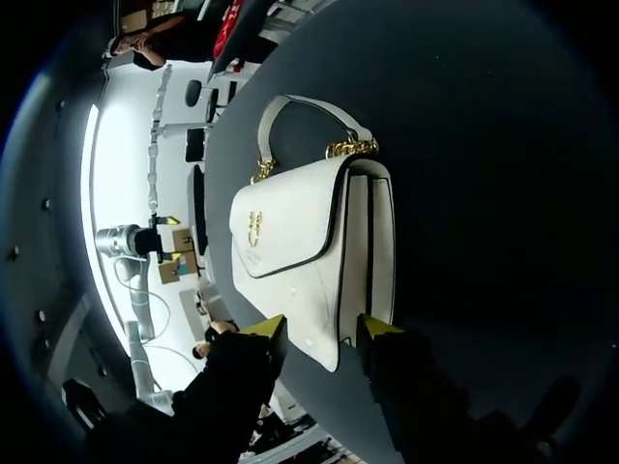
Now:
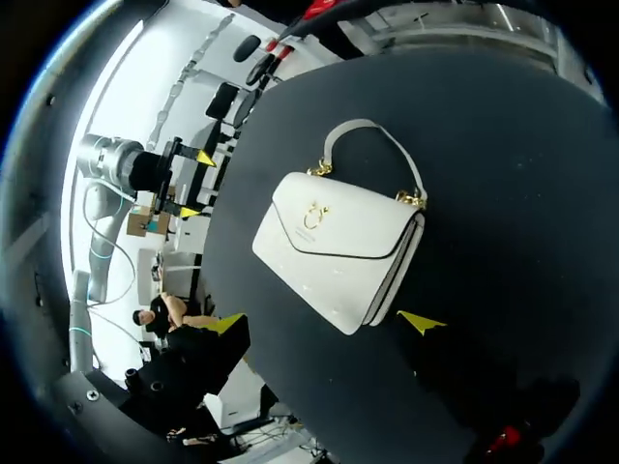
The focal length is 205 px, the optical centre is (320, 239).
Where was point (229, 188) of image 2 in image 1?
[209, 223]
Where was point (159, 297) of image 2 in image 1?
[210, 327]
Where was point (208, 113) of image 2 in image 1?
[187, 159]
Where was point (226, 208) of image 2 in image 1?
[211, 238]
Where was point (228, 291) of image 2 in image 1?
[227, 296]
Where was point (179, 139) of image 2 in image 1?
[153, 215]
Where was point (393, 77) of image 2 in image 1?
[239, 113]
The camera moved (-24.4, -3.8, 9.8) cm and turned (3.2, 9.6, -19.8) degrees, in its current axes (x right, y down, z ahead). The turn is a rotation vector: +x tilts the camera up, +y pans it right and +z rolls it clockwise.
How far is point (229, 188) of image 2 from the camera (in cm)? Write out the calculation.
Same point in image 1: (209, 223)
Lens distortion: too large to triangulate
Depth ≈ 55.6 cm
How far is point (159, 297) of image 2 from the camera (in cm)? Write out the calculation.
Same point in image 1: (210, 327)
Lens distortion: too large to triangulate
Depth ≈ 194.3 cm
